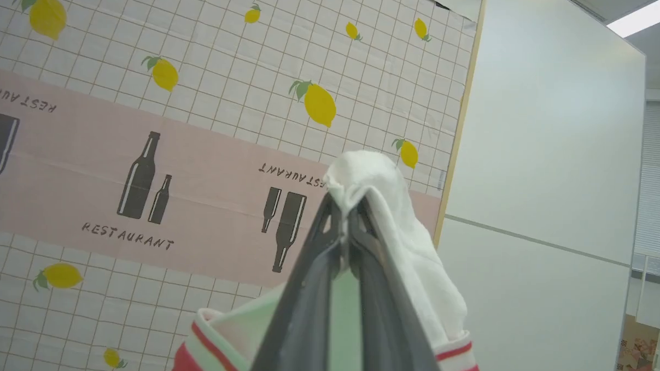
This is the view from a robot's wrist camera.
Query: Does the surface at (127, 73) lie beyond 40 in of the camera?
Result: no
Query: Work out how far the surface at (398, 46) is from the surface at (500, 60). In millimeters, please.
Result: 374 mm
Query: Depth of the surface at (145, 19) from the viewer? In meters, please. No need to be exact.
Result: 0.51 m
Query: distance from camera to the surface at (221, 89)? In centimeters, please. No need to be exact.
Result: 55 cm
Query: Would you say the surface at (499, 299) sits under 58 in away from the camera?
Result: yes
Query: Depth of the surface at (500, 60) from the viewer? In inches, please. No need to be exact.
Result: 31 in
